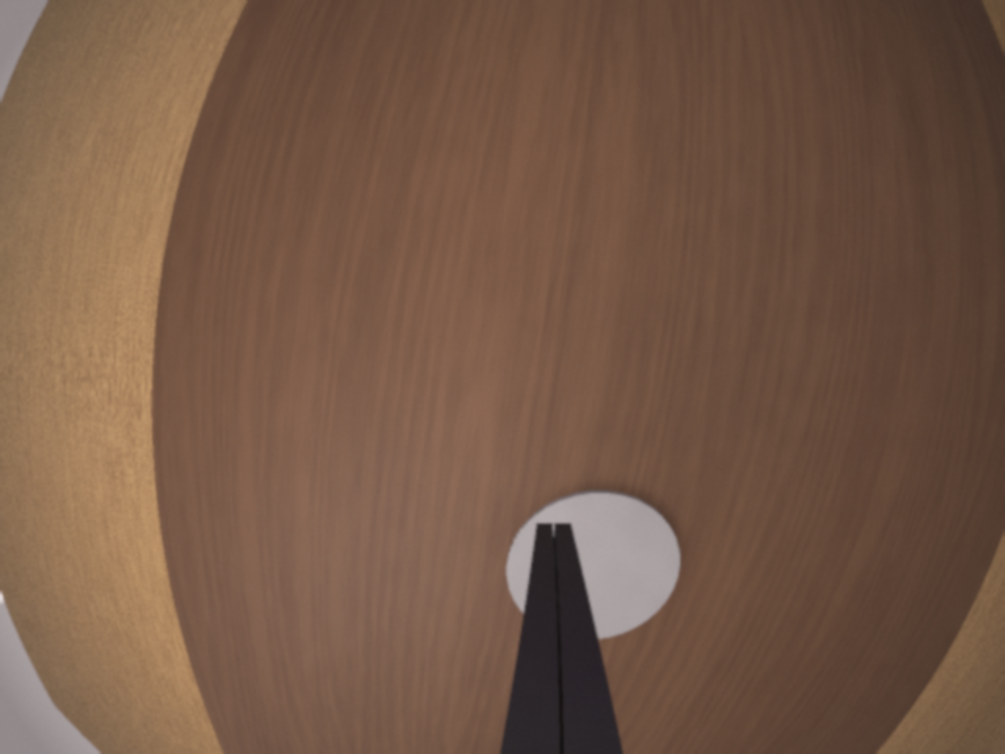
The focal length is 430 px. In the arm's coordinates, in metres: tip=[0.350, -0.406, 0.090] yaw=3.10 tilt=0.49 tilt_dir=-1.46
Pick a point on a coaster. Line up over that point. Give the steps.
Coaster: at (611, 556)
Going straight down, the gripper lands at: (554, 473)
Error right in the image ≈ 0.030 m
Error up in the image ≈ -0.041 m
Image right, in the arm's axes = (cos(yaw), sin(yaw)) = (cos(3.10), sin(3.10)) = (-0.999, 0.042)
Image up, in the arm's axes = (-sin(yaw), cos(yaw)) = (-0.042, -0.999)
Move = error right · image right + error up · image up = 0.030 · (-0.999, 0.042) + (-0.041) · (-0.042, -0.999) = (-0.028, 0.042) m
Target = tip + move = (0.350, -0.406) + (-0.028, 0.042) = (0.322, -0.364) m
Distance to move = √((-0.028)² + 0.042²) = 0.050 m
Already lined up (within 0.02 m)? 0.050 ≥ 0.02, so no
